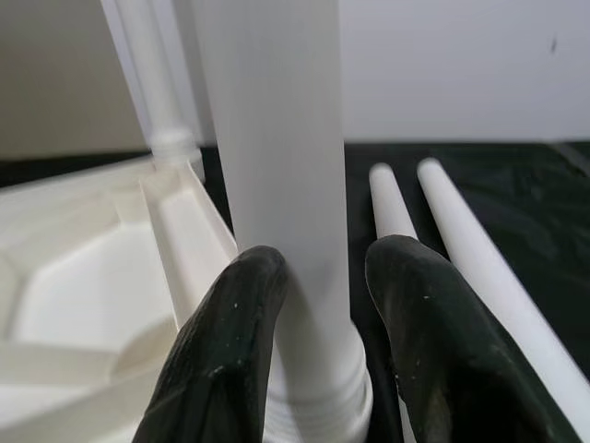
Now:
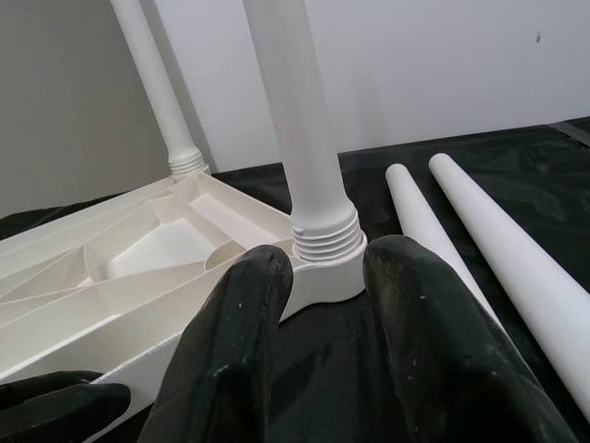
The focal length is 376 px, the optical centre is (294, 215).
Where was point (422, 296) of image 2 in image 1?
on the gripper
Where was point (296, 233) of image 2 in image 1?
hidden
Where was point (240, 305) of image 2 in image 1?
on the gripper
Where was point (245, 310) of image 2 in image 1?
on the gripper
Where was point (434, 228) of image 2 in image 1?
hidden
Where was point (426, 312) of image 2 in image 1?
on the gripper
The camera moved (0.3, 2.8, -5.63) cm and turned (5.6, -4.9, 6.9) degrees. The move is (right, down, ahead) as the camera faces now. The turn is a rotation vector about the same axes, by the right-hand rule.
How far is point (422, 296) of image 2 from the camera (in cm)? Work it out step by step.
Same point in image 1: it moves with the camera, so can't triangulate
Estimated depth: about 6.7 cm
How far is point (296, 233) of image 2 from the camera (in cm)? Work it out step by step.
Same point in image 1: hidden, so can't triangulate
Estimated depth: about 24.3 cm
